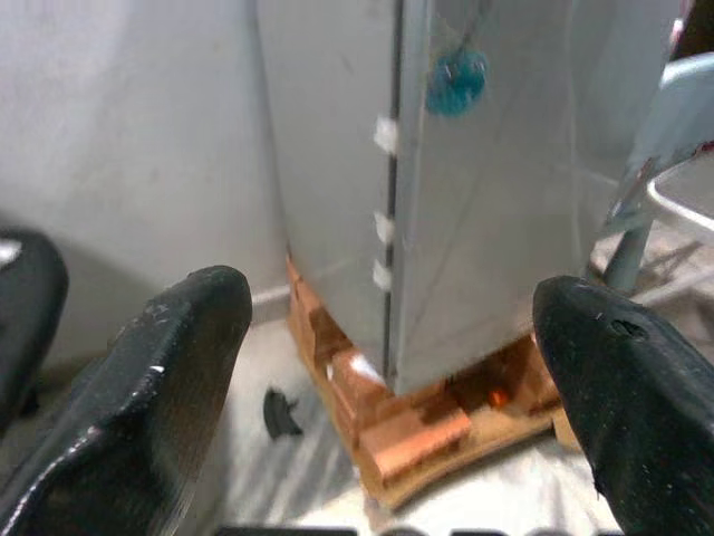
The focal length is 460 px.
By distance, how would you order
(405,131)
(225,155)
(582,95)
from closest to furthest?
(405,131), (582,95), (225,155)

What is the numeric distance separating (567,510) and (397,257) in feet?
1.961

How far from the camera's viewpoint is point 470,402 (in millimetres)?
951

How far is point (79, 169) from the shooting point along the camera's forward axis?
0.782 metres

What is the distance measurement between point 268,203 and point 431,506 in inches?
26.41

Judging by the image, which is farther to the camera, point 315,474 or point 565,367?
point 315,474

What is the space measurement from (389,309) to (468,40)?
35.2cm

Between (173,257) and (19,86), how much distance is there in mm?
385

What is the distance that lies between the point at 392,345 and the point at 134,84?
1.965ft

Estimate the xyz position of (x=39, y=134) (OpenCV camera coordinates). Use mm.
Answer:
(-520, -212, 727)

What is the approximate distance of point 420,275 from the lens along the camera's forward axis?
56.8 centimetres

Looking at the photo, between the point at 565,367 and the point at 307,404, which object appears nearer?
the point at 565,367

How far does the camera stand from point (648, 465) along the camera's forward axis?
0.211 ft

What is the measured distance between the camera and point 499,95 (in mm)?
467

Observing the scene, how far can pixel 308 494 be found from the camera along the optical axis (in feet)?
2.707

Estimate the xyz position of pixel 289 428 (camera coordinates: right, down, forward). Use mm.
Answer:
(-147, 328, 918)

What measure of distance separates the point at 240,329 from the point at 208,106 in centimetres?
82.3

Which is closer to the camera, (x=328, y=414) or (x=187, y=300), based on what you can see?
(x=187, y=300)

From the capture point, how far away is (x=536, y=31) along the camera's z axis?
1.460ft

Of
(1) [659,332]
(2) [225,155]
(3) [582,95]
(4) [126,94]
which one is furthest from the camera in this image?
(2) [225,155]

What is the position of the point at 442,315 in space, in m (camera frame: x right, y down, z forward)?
(0.114, 0.070, 0.647)

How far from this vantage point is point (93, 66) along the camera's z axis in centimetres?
70.9

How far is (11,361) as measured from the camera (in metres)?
0.514
